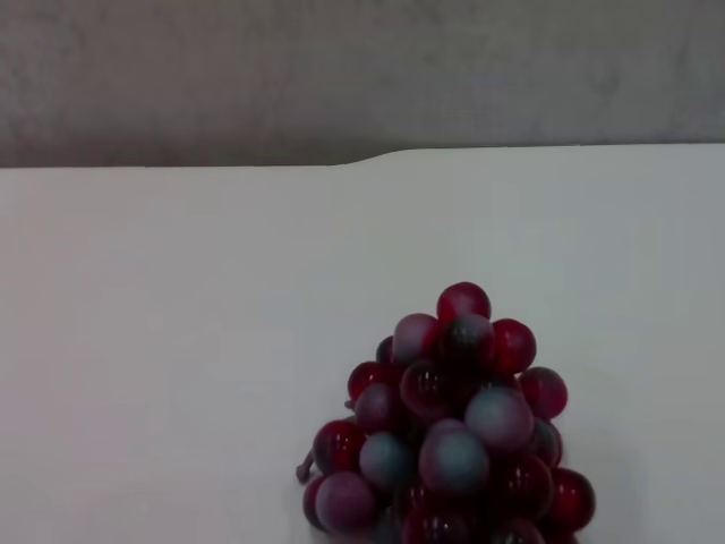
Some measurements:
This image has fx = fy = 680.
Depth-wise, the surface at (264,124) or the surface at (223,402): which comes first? surface at (223,402)
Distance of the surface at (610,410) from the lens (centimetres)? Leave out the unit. 27.9
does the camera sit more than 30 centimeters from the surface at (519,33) yes
